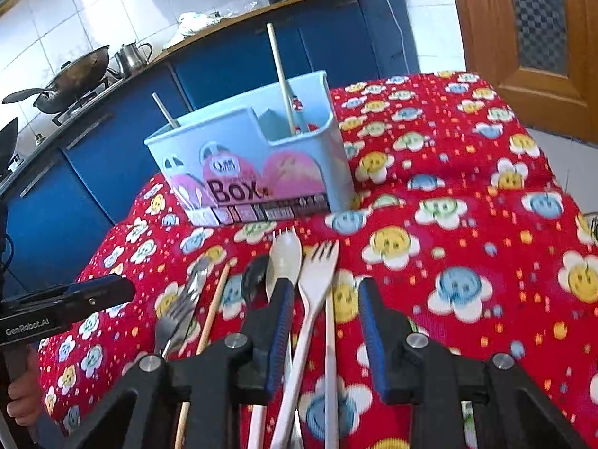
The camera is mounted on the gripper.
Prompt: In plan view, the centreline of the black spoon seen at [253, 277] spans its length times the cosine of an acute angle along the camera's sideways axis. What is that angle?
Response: around 65°

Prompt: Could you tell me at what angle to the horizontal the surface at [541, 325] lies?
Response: around 0°

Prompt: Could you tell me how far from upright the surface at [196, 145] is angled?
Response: around 4°

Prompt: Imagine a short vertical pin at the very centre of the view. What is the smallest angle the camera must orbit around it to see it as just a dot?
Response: around 51°

